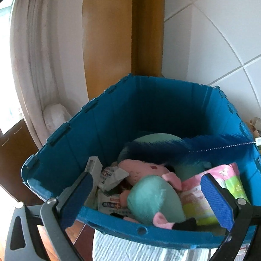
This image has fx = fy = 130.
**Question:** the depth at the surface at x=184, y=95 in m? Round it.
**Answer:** 0.52 m

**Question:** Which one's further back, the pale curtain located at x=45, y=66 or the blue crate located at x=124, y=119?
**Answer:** The pale curtain

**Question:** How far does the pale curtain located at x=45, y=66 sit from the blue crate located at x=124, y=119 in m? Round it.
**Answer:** 0.98 m

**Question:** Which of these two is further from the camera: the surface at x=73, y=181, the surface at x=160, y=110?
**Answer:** The surface at x=160, y=110

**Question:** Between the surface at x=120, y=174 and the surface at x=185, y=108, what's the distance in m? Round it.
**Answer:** 0.44 m

